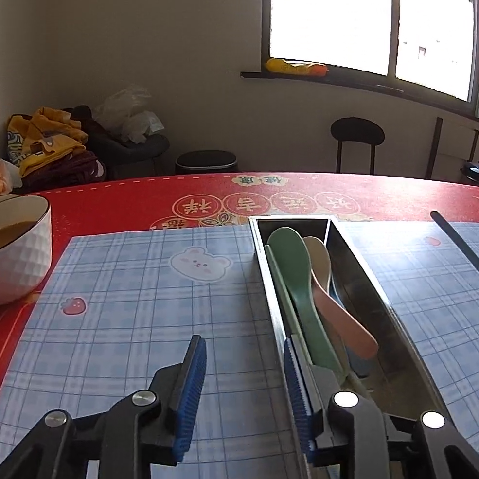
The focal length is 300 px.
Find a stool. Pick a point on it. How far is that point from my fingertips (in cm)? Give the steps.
Where the fingertips would meet: pixel (242, 344), depth ≈ 13.1 cm
Stool: pixel (192, 162), depth ≈ 104.4 cm
Ahead = object depth − fingertip depth = 104.4 − 13.1 = 91.3 cm
Right of the fingertips ≈ -18.4 cm
Down from the fingertips ≈ -41.3 cm
Total distance = √(ahead² + right² + down²) = √(91.3² + (-18.4)² + (-41.3)²) = 101.9 cm
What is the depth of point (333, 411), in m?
0.072
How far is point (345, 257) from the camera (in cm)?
27.9
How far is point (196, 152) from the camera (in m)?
1.148
